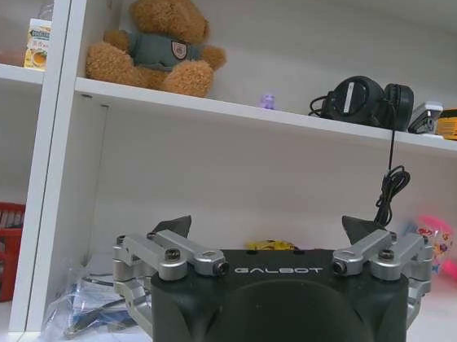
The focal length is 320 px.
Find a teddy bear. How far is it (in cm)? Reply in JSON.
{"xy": [164, 57], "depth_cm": 59.1}
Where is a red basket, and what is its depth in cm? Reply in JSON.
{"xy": [8, 213], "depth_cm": 60.4}
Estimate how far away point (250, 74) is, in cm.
74.1
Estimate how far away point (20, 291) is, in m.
0.418
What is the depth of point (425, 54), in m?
0.864
